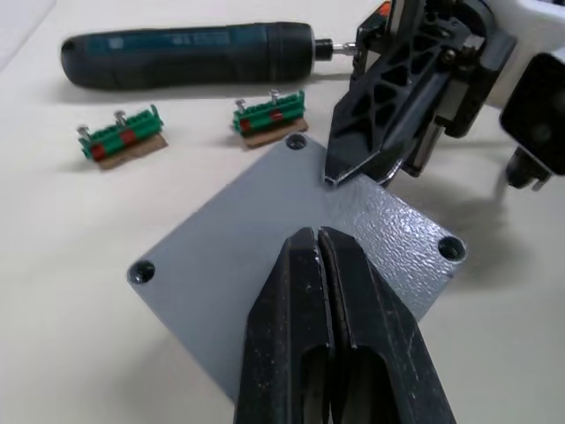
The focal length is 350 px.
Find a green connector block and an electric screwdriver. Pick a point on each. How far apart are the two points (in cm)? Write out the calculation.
Green connector block: pixel (263, 115), depth ≈ 21.4 cm
Electric screwdriver: pixel (277, 52), depth ≈ 23.2 cm
Offset in the image plane ≈ 4.8 cm
Depth offset = 23.2 − 21.4 = 1.8 cm
Straight-line distance = √(offset in the image plane² + depth offset²) = √(4.8² + 1.8²) = 5.1 cm
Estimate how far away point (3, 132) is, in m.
0.22
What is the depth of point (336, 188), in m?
0.12
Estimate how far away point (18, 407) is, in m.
0.13
